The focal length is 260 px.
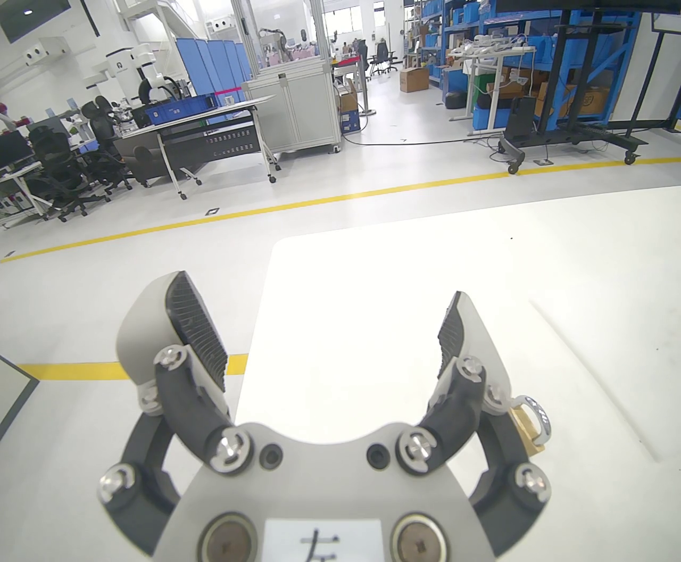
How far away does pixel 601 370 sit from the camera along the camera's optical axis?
0.806 ft

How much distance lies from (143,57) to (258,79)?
1.684 m

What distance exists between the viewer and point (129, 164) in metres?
3.057

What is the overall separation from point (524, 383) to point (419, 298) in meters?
0.150

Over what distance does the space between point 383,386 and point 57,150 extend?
14.887 feet

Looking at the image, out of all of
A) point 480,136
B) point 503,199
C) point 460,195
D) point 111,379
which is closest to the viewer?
point 111,379

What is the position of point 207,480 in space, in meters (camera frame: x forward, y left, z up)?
(0.054, 0.028, -0.045)

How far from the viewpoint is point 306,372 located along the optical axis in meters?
0.307

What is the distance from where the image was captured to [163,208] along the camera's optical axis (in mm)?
2741

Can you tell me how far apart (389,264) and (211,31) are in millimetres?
5362

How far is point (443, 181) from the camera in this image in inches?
84.63

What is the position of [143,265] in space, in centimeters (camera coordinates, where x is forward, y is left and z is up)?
(193.3, 145.8, 11.5)

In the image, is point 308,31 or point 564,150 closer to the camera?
point 564,150

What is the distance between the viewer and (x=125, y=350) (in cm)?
8.3

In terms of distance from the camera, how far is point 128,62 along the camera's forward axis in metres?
3.012

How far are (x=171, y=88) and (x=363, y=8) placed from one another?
487.5 centimetres

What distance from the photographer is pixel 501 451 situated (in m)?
0.069

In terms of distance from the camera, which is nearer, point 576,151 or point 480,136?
point 576,151

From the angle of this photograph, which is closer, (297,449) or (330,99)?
(297,449)

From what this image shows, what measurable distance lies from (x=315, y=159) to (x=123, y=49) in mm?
3023

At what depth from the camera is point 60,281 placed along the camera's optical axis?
197.1 centimetres

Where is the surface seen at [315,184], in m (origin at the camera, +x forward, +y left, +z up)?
(2.538, 0.154, 0.961)

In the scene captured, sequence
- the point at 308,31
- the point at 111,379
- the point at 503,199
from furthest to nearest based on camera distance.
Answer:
the point at 308,31 > the point at 503,199 > the point at 111,379
